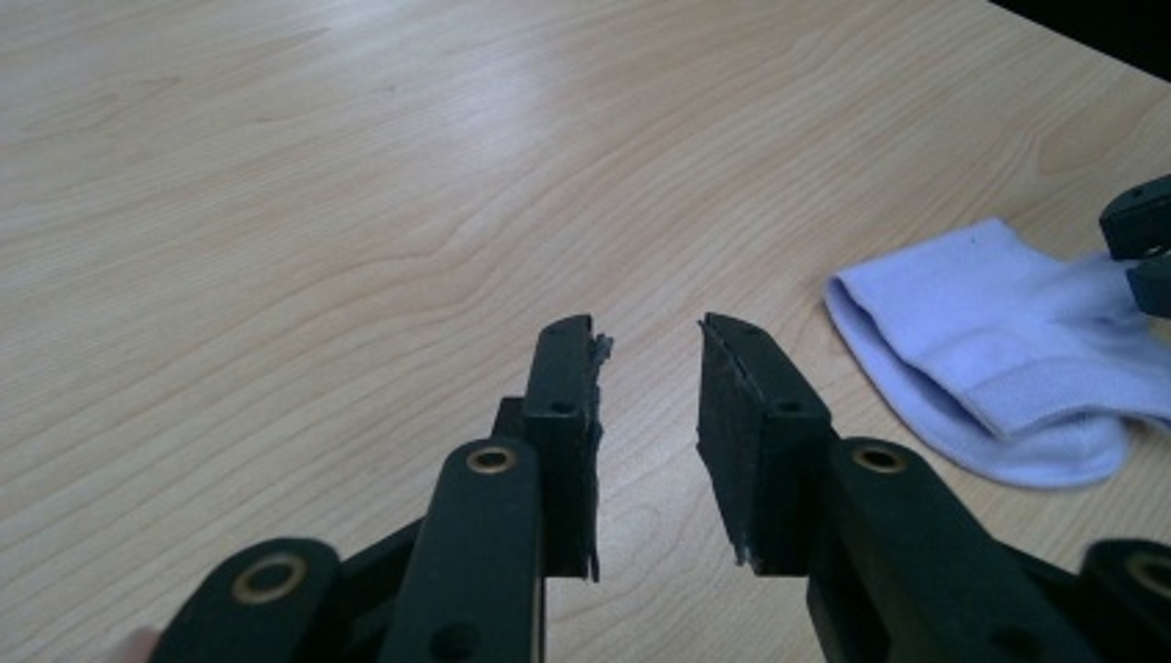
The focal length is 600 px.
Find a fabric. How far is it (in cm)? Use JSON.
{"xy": [1009, 354], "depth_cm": 18.2}
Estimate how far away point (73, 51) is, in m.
0.274
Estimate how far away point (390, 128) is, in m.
0.253
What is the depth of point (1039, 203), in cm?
24.2
